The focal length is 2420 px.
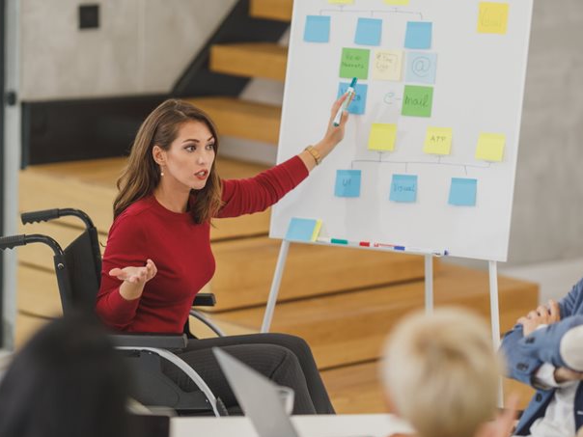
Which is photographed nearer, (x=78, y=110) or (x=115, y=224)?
(x=115, y=224)

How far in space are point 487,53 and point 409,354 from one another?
418 centimetres

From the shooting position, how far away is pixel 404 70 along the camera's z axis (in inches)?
286

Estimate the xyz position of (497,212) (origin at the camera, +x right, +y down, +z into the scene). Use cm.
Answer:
(61, -2, 715)

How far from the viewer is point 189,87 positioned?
10.9 m

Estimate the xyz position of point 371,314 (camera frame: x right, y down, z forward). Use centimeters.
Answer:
(30, 36, 919)

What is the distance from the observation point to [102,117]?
10293mm

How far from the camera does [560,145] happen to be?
12.3 m

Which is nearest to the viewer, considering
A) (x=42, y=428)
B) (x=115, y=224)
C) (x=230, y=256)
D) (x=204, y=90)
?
(x=42, y=428)

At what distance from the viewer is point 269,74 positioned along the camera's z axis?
10.6 m

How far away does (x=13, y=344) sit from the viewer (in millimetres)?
9994

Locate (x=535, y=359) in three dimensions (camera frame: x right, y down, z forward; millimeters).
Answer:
(485, 280, 4821)

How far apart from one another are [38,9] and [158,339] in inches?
166

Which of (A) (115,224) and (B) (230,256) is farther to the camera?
(B) (230,256)

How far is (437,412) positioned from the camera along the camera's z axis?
3.01 m

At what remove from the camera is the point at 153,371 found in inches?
232

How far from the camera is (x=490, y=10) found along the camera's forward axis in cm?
716

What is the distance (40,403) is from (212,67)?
8.26m

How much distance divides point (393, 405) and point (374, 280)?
6627mm

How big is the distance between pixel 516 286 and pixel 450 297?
427 millimetres

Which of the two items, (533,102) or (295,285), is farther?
(533,102)

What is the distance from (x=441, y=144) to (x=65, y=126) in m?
3.20

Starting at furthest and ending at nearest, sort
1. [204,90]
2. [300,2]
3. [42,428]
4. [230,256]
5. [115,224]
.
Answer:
[204,90]
[230,256]
[300,2]
[115,224]
[42,428]
